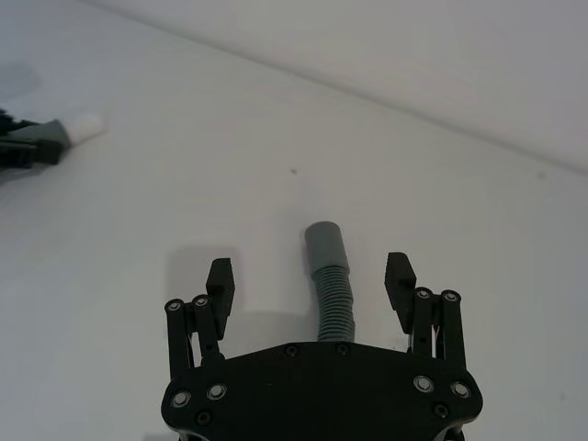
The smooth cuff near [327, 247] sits 10 inches from the camera.
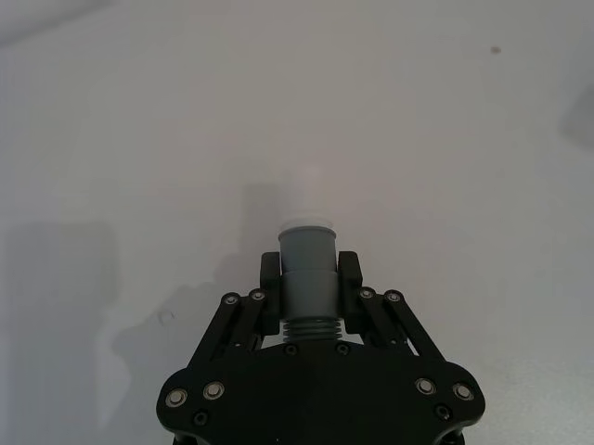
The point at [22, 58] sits 9 inches from the camera.
